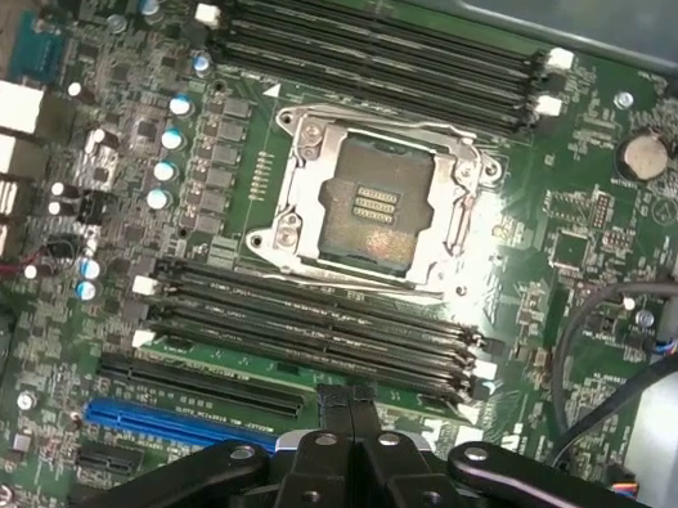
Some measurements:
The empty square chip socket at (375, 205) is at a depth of 22.6 centimeters.
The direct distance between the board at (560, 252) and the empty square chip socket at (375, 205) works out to 8.9 centimeters.
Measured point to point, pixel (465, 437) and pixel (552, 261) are 9.1 centimeters apart.
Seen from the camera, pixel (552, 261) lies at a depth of 23.5 centimeters.
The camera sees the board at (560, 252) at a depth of 23.5 centimeters.
